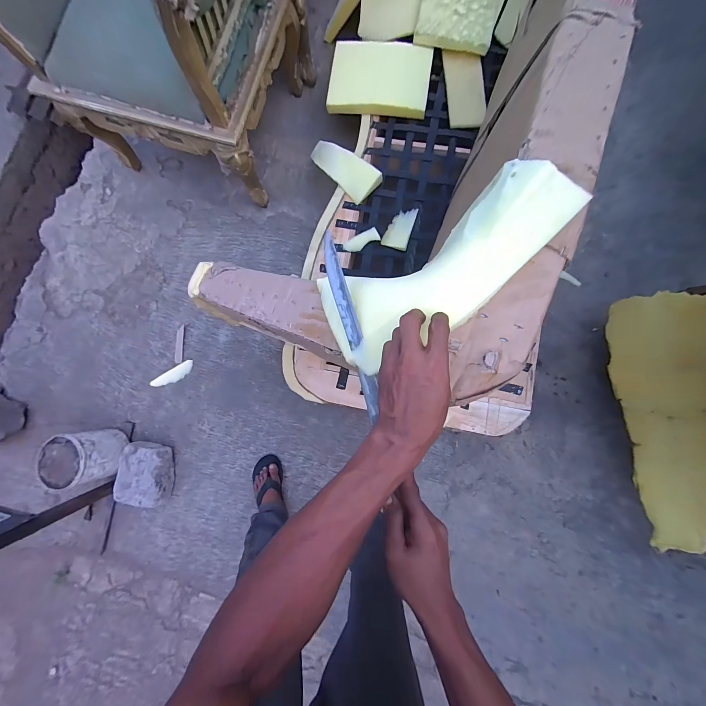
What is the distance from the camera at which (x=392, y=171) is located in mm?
1028

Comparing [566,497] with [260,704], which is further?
[566,497]

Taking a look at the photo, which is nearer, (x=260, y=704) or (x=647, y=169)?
(x=260, y=704)

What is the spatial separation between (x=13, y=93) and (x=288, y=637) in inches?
90.94

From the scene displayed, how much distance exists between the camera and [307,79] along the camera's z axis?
1.262 metres

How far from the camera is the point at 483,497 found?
107.5 centimetres

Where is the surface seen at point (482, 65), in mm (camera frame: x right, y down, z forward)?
(438, -973, 1005)

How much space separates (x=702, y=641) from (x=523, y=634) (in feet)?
2.044

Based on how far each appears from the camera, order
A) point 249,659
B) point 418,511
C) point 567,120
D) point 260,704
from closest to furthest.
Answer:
point 249,659 → point 418,511 → point 567,120 → point 260,704

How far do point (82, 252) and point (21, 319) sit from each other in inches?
13.62

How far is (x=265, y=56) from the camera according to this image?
899 millimetres

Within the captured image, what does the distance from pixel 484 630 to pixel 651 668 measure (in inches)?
22.58

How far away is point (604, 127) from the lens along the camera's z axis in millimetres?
399

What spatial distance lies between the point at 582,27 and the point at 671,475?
1064 millimetres

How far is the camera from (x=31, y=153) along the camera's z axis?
4.710 feet

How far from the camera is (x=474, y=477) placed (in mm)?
1079

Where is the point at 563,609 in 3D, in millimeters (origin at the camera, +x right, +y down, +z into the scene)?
(726, 884, 1022)

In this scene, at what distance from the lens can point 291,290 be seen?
541 millimetres

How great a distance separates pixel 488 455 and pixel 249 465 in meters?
0.878

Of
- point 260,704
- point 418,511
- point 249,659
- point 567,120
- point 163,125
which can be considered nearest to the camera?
point 249,659

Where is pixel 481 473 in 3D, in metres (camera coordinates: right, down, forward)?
(0.468, 0.439, 1.078)

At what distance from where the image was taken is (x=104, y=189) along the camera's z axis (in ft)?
4.110

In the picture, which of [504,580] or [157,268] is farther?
[157,268]
